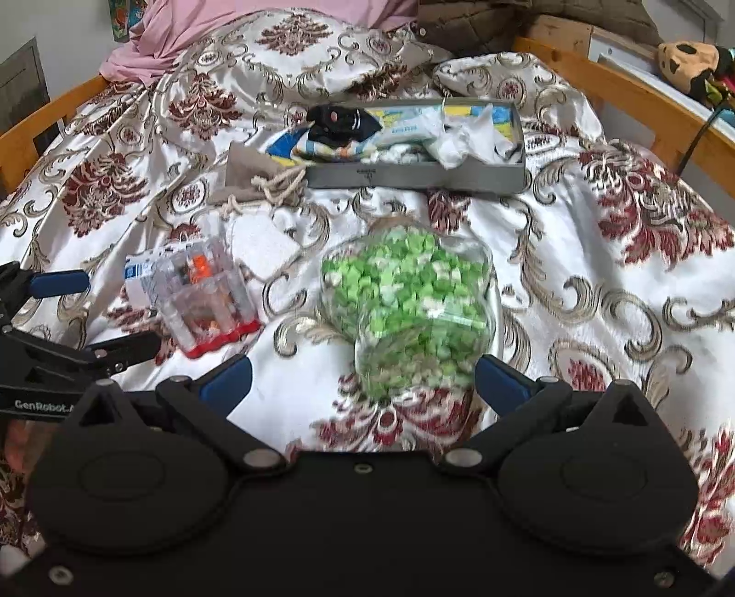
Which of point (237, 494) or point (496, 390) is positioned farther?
point (496, 390)

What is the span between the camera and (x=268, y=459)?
2.21 inches

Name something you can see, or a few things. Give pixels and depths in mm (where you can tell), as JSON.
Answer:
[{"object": "beige drawstring pouch", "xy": [248, 177], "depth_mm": 475}, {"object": "blue-and-white packet", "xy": [136, 271]}, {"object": "patterned bedspread", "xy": [597, 275]}, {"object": "grey tray", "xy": [415, 177]}]

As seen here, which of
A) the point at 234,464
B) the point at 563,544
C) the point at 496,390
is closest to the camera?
the point at 563,544

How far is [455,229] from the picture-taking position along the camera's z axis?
1.226 ft

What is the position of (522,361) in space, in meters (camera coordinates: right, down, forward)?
(0.125, 0.062, 0.248)

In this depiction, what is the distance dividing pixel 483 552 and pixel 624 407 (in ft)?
0.214

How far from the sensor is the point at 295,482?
51mm

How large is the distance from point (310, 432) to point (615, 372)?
0.251 m

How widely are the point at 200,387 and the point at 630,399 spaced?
0.407ft

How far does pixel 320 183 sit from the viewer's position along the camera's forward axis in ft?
1.502

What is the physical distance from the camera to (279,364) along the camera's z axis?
27.2 centimetres

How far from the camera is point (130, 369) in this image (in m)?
0.248

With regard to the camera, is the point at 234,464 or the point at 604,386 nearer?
the point at 234,464

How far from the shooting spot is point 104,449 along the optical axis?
0.151 ft

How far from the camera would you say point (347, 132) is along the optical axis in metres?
0.476

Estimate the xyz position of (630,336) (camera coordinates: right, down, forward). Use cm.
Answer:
(23.2, 4.6, 23.0)

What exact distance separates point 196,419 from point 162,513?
0.104 feet
